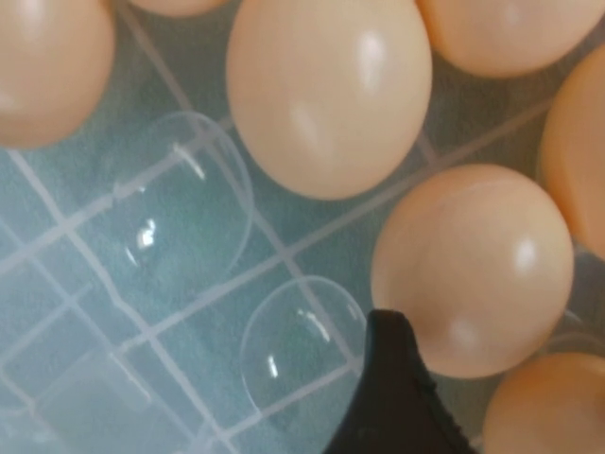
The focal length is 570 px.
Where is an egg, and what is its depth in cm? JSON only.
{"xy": [328, 78], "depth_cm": 10.7}
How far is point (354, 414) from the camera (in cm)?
7.4
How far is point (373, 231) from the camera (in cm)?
15.9
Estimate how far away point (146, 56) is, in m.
0.15
